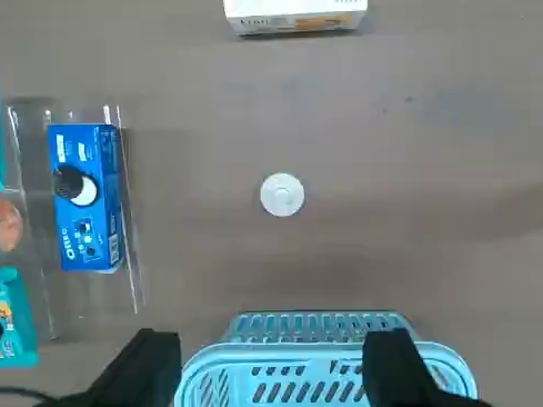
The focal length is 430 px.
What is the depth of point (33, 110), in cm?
56.9
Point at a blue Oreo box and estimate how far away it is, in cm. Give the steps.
Pixel: (84, 150)
Endpoints: (83, 124), (89, 270)
Span in pixels = √((89 − 83)² + (270 − 124)²) = 146 px
True span ≈ 17.5 cm
Depth = focal length × true span ÷ span in pixels = 430 × 17.5 ÷ 146 = 51.5 cm
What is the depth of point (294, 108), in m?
0.576
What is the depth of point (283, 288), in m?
0.615
